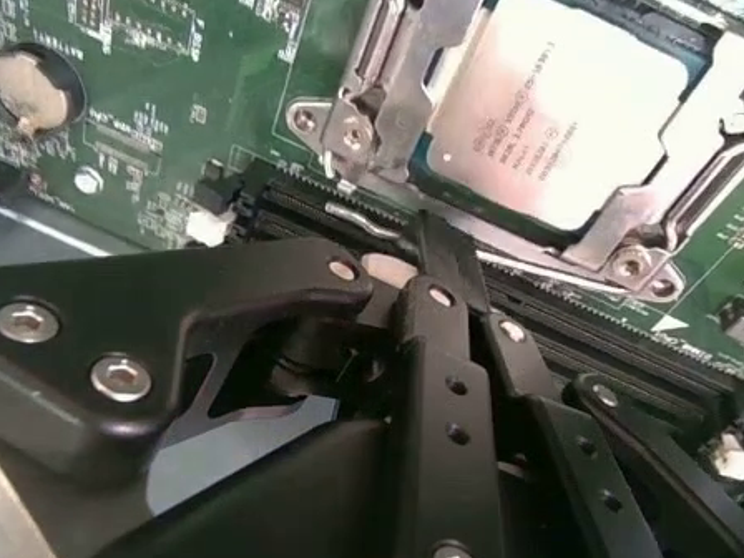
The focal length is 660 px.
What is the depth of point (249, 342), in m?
0.107
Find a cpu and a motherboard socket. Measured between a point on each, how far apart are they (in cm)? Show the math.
Cpu: at (575, 97), depth ≈ 12.8 cm
Motherboard socket: at (359, 125), depth ≈ 14.5 cm
Offset across the image ≈ 4.3 cm
Depth offset = 14.5 − 12.8 = 1.7 cm
Distance = √(offset across the image² + depth offset²) = √(4.3² + 1.7²) = 4.6 cm
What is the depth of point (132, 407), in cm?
6.7
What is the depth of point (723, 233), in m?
0.148
